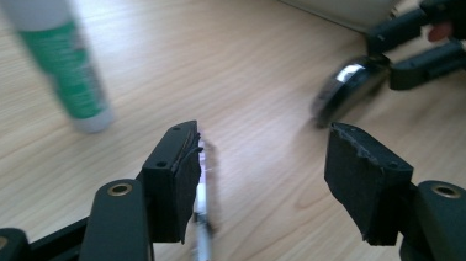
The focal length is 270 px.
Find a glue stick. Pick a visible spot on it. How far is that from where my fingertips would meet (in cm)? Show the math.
Where the fingertips would meet: at (259, 155), depth ≈ 11.4 cm
Glue stick: at (37, 11), depth ≈ 9.6 cm
Forward = object depth - fingertip depth = 9.6 - 11.4 = -1.8 cm
Right of the fingertips ≈ -8.2 cm
Down from the fingertips ≈ -5.3 cm
Straight-line distance = √(forward² + right² + down²) = √((-1.8)² + (-8.2)² + (-5.3)²) = 9.9 cm
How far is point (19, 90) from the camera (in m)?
0.17
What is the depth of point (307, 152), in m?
0.17
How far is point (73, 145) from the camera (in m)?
0.15
